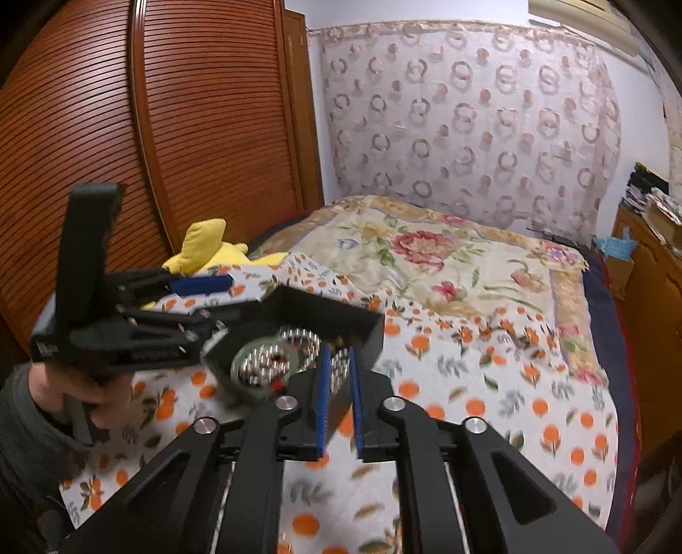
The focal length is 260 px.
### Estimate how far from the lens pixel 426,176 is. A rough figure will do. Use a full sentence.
Measured from the camera, pixel 426,176 is 179 centimeters away.

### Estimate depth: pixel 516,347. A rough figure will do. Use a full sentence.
Pixel 516,347 sits 46 centimeters from the camera.

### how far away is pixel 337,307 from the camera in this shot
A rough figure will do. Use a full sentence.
From where the picture was taken, pixel 337,307 is about 27 centimeters away.

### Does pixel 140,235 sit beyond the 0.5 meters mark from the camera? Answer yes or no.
yes

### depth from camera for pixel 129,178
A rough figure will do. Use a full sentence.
In camera coordinates, pixel 129,178 has a depth of 59 centimeters.

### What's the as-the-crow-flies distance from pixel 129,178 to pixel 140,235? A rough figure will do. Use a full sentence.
In the real scene, pixel 129,178 and pixel 140,235 are separated by 20 centimeters, point to point.

